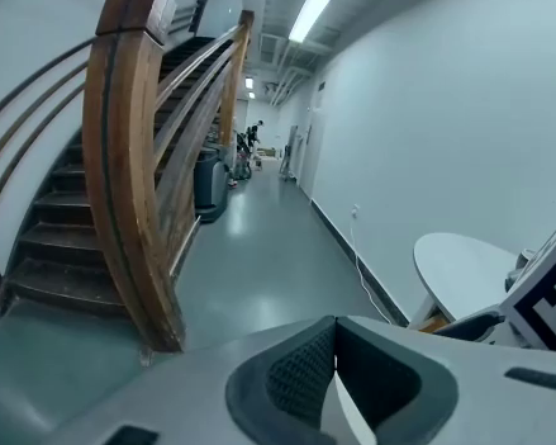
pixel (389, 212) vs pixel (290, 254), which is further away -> pixel (290, 254)
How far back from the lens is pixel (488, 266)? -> 0.26 metres
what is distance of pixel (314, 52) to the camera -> 2.42 metres
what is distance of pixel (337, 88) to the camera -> 2.01 metres
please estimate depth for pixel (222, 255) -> 1.50 metres
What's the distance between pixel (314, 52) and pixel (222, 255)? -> 3.19 metres
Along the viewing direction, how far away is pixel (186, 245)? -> 1.45 metres
